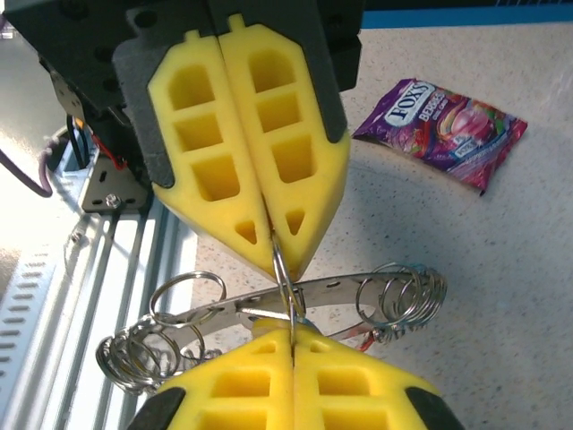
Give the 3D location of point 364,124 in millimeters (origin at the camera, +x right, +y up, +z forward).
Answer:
(94, 114, 427)

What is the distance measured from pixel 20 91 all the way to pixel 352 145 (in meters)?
0.46

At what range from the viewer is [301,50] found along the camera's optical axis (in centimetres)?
8.7

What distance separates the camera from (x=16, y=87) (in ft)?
1.60

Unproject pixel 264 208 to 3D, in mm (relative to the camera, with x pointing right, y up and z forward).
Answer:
(-6, 3, 88)

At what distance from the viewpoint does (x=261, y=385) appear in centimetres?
7.2

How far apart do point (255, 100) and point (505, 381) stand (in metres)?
0.31

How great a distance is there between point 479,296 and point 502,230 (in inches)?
3.27

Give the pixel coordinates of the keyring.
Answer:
[322, 296]

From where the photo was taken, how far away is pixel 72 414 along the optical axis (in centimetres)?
26.9

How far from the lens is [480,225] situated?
0.36 meters

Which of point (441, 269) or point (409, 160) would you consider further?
point (409, 160)

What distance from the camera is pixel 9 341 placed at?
0.979 ft

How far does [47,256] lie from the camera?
342 mm

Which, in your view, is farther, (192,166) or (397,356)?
(397,356)

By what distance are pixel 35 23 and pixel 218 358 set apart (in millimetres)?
97

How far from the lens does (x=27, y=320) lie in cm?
30.8
